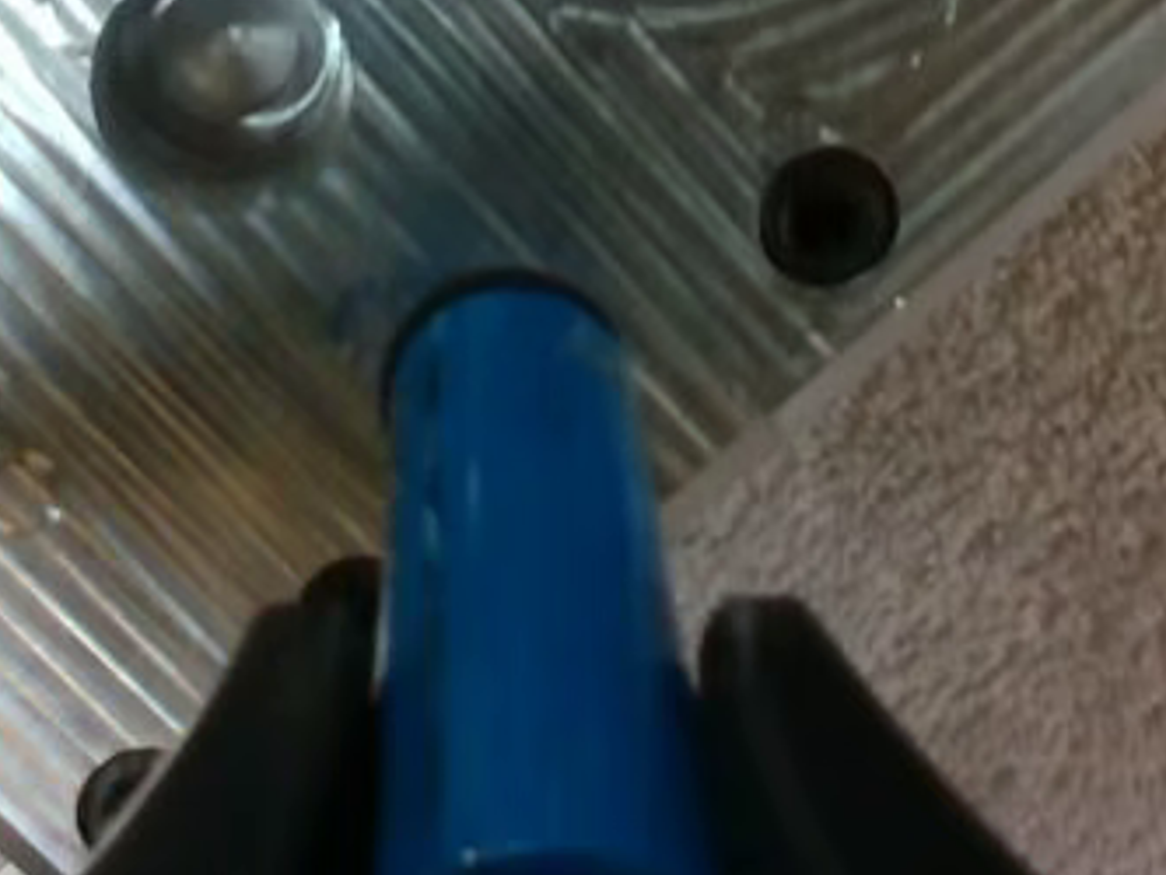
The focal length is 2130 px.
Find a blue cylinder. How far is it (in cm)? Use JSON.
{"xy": [540, 743], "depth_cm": 9.1}
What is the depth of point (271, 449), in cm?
15.6
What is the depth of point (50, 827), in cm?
16.0
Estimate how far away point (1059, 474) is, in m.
0.225
